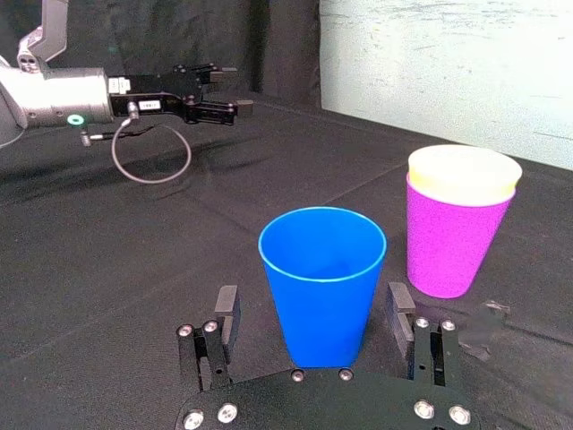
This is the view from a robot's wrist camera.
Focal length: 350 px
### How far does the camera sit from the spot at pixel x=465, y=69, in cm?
70.4 cm

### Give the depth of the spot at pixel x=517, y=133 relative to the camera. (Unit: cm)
67.1 cm

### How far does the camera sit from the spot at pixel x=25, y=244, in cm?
33.8 cm

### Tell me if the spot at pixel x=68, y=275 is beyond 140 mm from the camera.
Yes

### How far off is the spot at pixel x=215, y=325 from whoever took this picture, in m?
0.158 m

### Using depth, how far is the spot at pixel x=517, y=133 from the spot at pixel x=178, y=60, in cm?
72.0 cm

